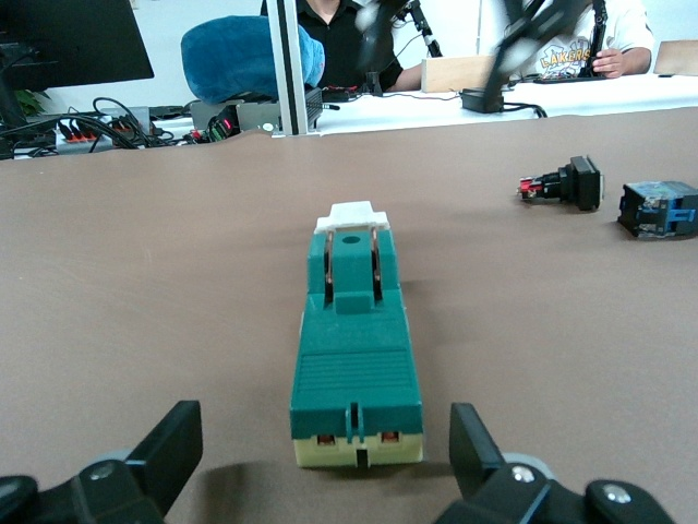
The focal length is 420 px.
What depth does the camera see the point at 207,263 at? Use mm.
About 299 millimeters.

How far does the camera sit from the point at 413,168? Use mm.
485 millimeters or so.

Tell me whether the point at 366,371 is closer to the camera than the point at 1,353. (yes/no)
yes

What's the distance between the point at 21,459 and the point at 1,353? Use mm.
It comes to 89 millimeters.

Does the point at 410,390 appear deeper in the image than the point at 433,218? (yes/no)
no

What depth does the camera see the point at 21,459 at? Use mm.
It's roughly 159 millimeters from the lens.

